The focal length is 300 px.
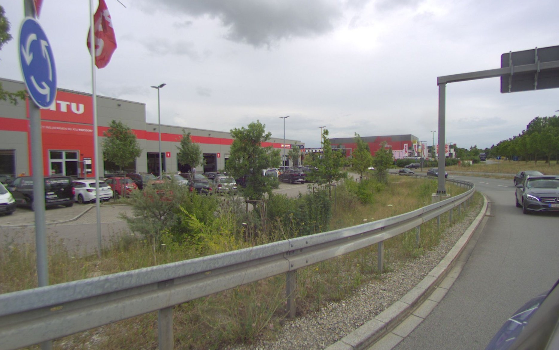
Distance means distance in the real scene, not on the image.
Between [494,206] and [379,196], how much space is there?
58.1 feet

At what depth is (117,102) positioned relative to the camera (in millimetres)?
32420

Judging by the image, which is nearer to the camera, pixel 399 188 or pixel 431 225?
pixel 431 225

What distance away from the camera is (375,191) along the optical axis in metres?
31.9

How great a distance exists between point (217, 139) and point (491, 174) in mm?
42400

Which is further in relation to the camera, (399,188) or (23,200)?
(399,188)

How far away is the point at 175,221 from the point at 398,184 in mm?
43423

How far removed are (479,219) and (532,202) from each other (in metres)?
3.71

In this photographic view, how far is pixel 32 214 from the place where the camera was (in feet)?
49.8

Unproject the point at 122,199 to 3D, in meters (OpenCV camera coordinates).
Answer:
(-4.44, 0.67, 8.44)

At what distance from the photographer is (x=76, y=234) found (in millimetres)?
11551

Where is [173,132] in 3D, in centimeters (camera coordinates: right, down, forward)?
(-1436, -552, 4027)

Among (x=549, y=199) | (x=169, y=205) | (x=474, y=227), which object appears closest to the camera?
(x=474, y=227)

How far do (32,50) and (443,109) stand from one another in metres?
19.3

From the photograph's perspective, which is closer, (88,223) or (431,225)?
(431,225)

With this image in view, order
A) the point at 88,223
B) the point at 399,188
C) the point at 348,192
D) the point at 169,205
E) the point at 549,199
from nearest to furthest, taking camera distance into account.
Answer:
the point at 169,205 → the point at 549,199 → the point at 88,223 → the point at 348,192 → the point at 399,188

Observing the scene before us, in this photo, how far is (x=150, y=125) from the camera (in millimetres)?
37153

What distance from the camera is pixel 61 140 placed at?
2772 centimetres

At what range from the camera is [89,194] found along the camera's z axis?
1884 cm

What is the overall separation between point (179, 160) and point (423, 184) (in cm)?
3150

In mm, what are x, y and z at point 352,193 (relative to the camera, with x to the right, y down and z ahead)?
(5887, 1401, 24138)

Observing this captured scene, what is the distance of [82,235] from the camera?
37.8 feet

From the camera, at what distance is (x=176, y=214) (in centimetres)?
896
